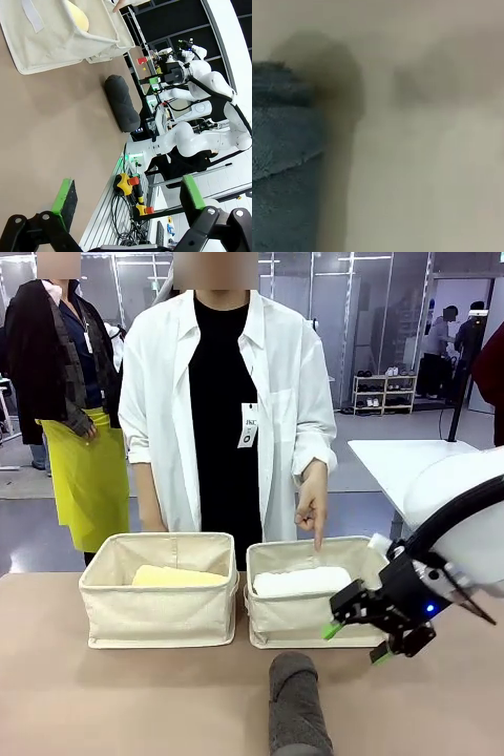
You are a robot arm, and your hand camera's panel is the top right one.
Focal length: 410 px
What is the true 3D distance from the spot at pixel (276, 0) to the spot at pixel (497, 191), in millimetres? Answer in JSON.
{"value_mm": 185}

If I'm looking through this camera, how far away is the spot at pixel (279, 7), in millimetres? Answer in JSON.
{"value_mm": 260}

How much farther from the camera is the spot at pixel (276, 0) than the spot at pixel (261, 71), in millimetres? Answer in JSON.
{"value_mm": 46}

